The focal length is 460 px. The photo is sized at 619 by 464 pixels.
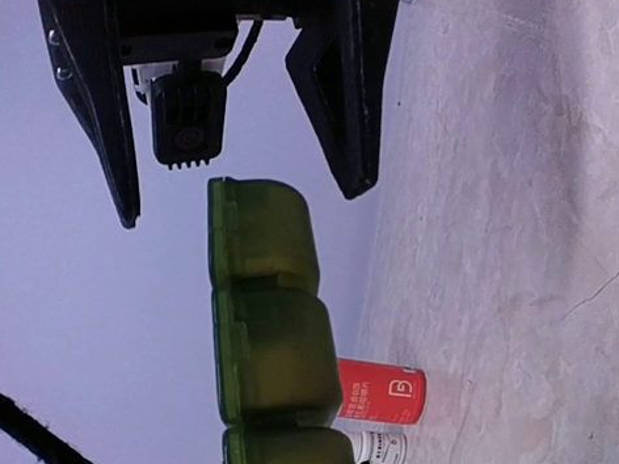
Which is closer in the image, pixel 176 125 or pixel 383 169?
pixel 176 125

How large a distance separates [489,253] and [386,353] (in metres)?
0.26

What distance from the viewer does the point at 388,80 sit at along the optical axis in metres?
0.83

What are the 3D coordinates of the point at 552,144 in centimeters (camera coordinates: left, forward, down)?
(-14.4, 24.6, -5.3)

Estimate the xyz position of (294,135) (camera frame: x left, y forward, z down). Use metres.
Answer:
(0.024, 0.756, -0.159)

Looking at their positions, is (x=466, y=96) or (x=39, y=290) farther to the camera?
(x=39, y=290)

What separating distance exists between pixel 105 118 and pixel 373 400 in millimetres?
327

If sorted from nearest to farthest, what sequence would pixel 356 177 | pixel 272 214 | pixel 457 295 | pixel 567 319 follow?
pixel 272 214 < pixel 356 177 < pixel 567 319 < pixel 457 295

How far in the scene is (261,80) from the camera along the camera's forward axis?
30.04 inches

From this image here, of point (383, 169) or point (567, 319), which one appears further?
point (383, 169)

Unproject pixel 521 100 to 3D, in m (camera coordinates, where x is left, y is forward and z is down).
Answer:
(-0.149, 0.296, -0.094)

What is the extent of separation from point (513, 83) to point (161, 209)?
581 millimetres

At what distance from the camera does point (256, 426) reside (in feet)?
0.26

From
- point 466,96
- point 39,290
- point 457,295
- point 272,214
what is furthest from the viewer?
point 39,290

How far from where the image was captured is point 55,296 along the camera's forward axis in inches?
27.89

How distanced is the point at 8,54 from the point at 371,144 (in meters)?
0.92

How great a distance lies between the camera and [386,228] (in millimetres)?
666

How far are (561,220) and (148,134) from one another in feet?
2.22

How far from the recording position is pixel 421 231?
0.49 metres

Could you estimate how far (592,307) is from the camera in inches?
7.37

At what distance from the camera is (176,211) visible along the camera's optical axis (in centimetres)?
73.4

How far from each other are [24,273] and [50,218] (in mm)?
110

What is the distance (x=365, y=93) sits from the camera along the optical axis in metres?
0.14
